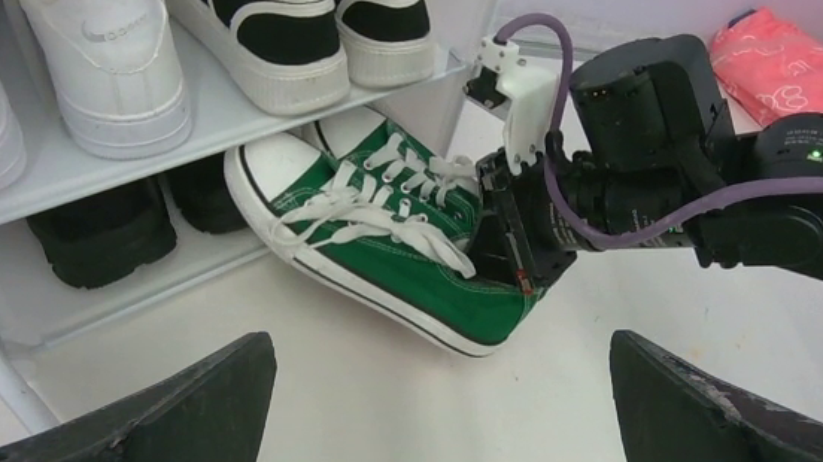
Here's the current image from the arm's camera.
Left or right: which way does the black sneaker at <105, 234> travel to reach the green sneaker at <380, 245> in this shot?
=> right
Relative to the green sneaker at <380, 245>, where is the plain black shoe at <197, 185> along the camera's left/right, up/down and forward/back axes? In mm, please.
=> 147 to the left, then 48 up, then 29 forward
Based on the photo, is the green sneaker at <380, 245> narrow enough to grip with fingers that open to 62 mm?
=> No
